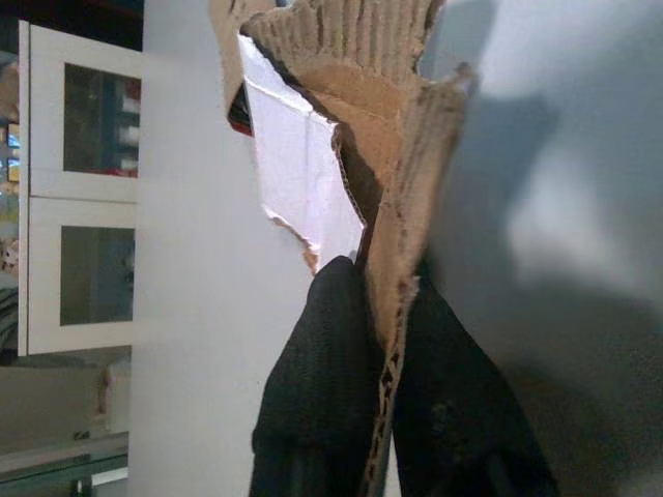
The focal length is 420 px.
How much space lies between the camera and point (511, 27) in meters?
0.089

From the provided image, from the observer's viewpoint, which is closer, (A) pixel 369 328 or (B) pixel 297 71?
(A) pixel 369 328

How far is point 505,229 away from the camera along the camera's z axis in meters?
0.090

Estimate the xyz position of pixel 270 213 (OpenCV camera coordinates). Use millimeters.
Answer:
(-26, -14, 174)

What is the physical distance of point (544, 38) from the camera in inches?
3.31

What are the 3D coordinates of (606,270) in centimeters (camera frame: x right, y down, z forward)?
(5.0, 0.4, 7.6)

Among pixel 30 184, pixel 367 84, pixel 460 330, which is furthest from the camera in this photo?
pixel 30 184

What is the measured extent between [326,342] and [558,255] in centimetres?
5.1

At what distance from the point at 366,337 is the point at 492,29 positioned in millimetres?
73

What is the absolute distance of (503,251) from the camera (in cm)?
9.0

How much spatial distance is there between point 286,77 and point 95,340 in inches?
38.76

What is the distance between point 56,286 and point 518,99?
1.041 meters

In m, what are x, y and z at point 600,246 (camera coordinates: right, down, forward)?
(0.049, 0.000, 0.077)

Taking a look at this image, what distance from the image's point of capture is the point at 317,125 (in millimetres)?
125

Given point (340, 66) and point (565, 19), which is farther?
point (340, 66)

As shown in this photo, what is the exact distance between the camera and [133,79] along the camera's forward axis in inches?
36.45

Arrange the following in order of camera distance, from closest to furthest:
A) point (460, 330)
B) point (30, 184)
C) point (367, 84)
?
1. point (460, 330)
2. point (367, 84)
3. point (30, 184)

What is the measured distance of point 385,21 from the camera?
0.104 meters

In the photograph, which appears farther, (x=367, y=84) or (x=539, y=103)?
(x=367, y=84)

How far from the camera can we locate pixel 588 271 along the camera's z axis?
0.078m

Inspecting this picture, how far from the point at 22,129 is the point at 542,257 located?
3.487ft

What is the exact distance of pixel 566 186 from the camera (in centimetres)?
8.1

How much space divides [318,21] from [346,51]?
0.046 ft
